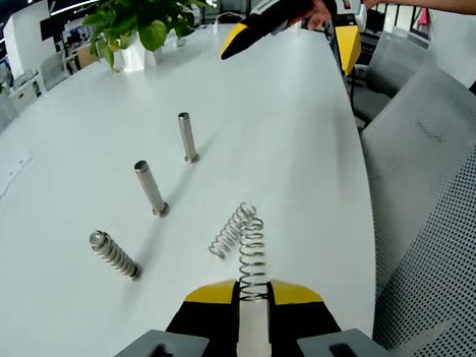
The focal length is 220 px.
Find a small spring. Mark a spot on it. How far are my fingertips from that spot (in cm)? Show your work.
Where the fingertips would meet: at (254, 290), depth ≈ 11.6 cm
Small spring: at (253, 238), depth ≈ 17.7 cm
Forward = object depth - fingertip depth = 17.7 - 11.6 = 6.1 cm
Right of the fingertips ≈ 0.1 cm
Down from the fingertips ≈ -1.7 cm
Straight-line distance = √(forward² + right² + down²) = √(6.1² + 0.1² + (-1.7)²) = 6.3 cm
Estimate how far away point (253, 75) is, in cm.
43.3
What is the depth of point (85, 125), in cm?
31.1
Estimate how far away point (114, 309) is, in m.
0.127
